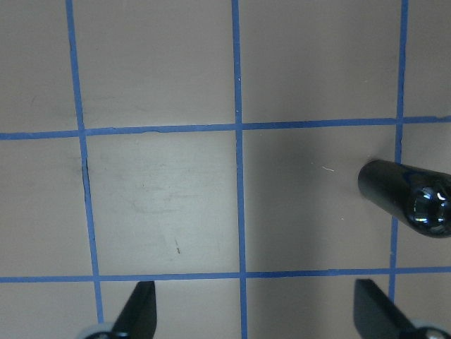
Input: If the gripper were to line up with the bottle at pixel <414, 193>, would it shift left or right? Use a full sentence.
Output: Horizontally, the bottle at pixel <414, 193> is offset from the gripper to the right.
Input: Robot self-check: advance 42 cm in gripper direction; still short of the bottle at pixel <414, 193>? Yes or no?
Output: No.
